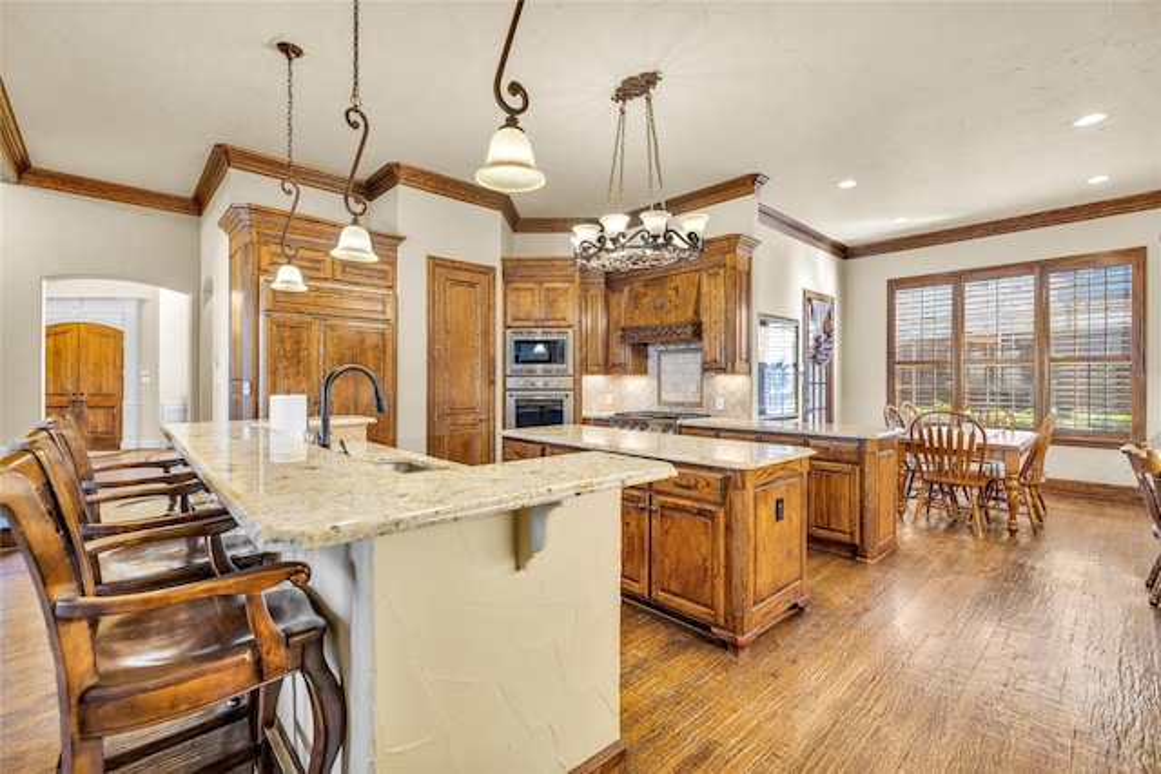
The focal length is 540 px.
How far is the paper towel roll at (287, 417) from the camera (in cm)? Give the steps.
Opposite edges: (292, 394), (292, 440)
Real size ≈ 23.8 cm
Size in pixels = 440 - 394 = 46 px
Depth = focal length · real size / size in pixels = 540 · 23.8 / 46 = 279.4 cm
